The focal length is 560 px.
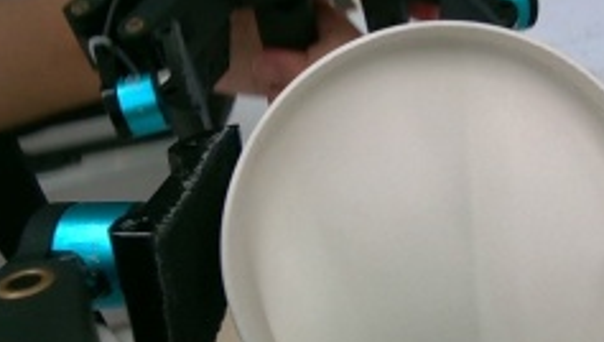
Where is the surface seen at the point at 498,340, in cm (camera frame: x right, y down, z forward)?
(2.8, 2.4, 7.6)

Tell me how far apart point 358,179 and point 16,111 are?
0.365 metres

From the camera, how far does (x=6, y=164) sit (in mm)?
485

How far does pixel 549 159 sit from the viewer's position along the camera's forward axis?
7.5cm

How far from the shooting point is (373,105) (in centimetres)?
8.1

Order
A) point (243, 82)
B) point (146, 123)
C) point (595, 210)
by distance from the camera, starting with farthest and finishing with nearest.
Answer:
point (243, 82), point (146, 123), point (595, 210)

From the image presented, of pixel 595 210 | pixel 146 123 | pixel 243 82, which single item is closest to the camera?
pixel 595 210

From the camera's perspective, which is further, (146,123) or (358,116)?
(146,123)

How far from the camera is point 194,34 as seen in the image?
0.556 feet

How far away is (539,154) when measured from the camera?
76 millimetres

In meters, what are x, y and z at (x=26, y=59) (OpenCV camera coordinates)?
(-0.167, -0.068, 0.368)

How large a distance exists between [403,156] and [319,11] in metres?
0.152

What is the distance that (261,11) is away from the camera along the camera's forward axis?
211mm

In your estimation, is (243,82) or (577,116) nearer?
(577,116)

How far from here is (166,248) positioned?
7.8 cm

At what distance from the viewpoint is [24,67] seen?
370 mm

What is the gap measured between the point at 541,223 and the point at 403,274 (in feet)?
0.069

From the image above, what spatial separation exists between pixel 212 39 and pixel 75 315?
128 millimetres

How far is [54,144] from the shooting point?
1681 mm

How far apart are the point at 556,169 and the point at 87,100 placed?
0.370 meters

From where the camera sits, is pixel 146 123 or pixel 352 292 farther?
pixel 146 123

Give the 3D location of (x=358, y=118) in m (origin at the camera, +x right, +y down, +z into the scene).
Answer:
(0.008, -0.008, 0.082)

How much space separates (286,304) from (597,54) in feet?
1.403
